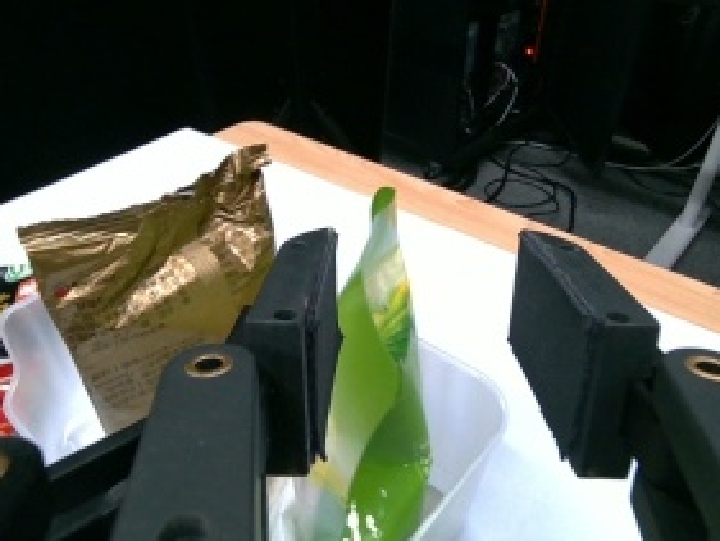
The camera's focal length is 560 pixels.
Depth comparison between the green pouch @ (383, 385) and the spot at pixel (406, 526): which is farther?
spot at pixel (406, 526)
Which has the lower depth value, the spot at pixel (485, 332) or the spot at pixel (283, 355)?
spot at pixel (283, 355)
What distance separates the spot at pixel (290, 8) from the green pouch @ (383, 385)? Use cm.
151.4
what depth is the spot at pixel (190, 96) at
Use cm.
146.7
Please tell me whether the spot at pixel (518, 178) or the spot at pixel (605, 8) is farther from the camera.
spot at pixel (518, 178)
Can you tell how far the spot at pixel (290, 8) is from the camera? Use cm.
145.5
